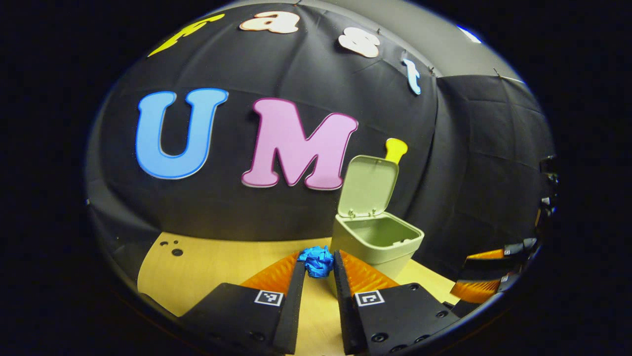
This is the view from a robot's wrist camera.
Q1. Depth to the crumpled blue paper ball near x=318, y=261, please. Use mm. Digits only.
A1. 121

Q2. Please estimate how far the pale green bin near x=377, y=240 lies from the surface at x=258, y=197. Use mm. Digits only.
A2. 456

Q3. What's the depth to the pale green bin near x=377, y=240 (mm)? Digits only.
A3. 517

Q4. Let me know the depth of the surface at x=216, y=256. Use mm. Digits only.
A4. 450

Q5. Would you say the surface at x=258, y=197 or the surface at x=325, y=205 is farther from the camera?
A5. surface at x=325, y=205

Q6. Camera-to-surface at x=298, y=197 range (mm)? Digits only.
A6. 552

